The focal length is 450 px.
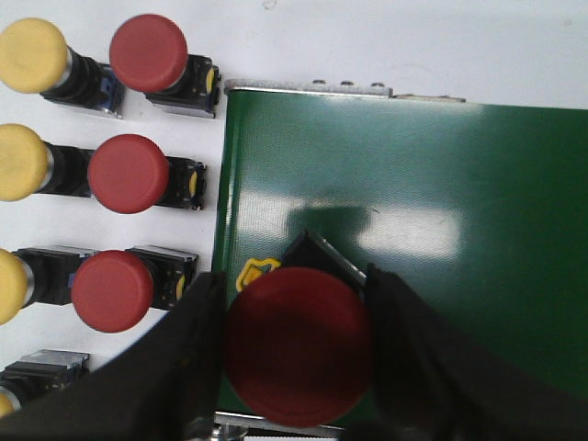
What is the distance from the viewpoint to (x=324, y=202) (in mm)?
209

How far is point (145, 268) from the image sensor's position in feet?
0.70

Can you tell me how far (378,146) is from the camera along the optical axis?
0.683ft

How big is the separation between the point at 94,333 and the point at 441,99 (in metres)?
0.25

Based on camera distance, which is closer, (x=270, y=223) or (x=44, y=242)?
(x=270, y=223)

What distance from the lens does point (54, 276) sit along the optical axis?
0.828 ft

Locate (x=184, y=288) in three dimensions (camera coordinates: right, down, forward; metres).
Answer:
(-0.062, 0.050, 0.254)

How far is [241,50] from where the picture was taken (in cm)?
28.9

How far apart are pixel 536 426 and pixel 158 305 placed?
8.64 inches

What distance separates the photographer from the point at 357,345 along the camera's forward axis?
110 mm

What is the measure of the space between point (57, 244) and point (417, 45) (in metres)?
0.26

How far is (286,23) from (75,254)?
0.19 meters

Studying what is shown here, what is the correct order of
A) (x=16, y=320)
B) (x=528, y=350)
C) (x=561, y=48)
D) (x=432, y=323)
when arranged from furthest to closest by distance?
(x=16, y=320) → (x=561, y=48) → (x=528, y=350) → (x=432, y=323)

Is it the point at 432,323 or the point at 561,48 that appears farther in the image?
the point at 561,48

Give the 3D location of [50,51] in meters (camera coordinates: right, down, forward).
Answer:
(-0.119, -0.072, 0.222)

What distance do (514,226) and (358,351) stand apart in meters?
0.12

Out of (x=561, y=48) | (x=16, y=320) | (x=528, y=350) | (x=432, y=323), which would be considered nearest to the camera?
(x=432, y=323)

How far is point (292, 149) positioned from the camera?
21.2 cm

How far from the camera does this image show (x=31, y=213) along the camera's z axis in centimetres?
29.6

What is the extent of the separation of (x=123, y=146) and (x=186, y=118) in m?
0.08

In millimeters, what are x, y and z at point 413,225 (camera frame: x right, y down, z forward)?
(54, 12, 205)

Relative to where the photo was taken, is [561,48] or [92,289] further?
[561,48]

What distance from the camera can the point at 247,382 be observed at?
0.11 metres
